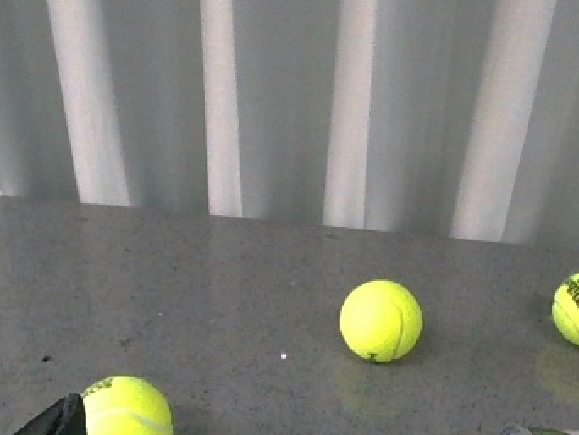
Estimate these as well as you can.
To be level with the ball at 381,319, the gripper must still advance 367 millimeters.
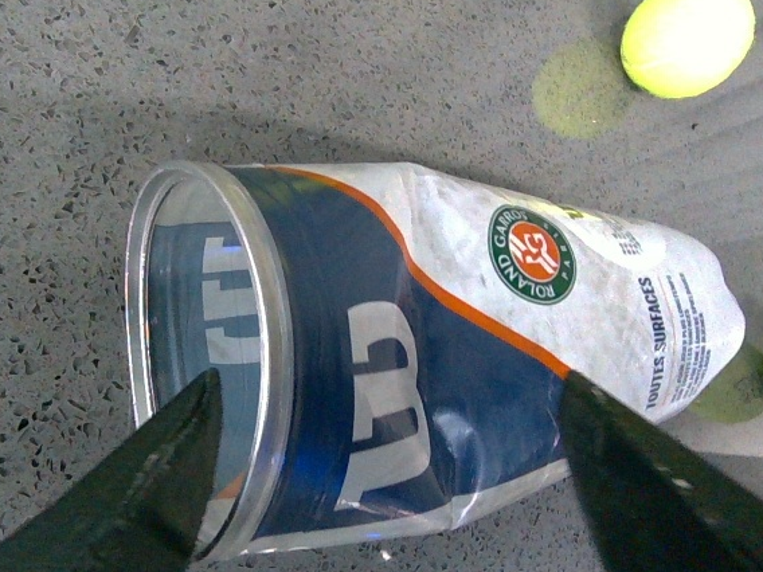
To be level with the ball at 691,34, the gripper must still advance 239 millimeters.
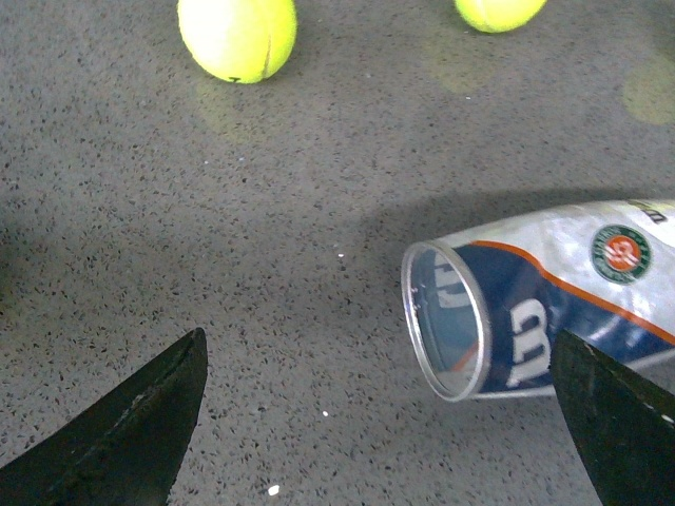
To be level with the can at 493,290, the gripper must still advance 69 millimeters.
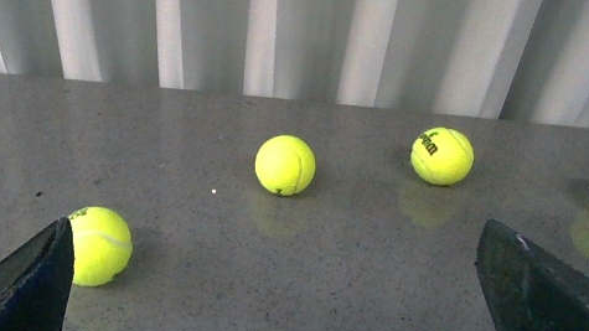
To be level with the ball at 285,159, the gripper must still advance 367 millimeters.
